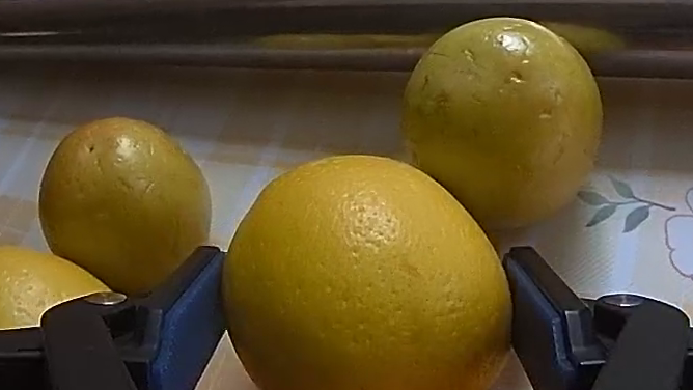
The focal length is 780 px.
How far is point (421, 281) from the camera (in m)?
0.113
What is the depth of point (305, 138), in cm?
22.7
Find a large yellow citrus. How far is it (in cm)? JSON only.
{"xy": [363, 290], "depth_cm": 11.1}
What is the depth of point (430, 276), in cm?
11.4
